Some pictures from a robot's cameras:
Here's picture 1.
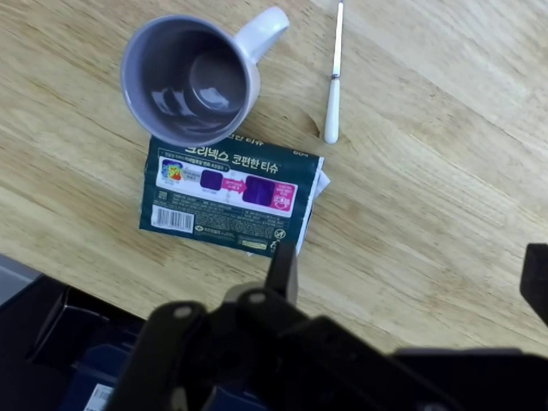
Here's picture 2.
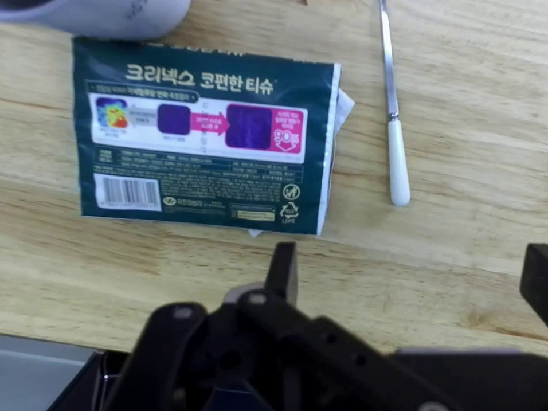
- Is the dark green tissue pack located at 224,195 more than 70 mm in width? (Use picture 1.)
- yep
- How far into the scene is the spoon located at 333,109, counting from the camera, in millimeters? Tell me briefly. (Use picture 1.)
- That's 405 mm.
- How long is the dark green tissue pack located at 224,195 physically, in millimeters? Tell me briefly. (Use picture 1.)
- Roughly 161 mm at its longest.
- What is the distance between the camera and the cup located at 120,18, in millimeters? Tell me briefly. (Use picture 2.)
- 201 mm or so.
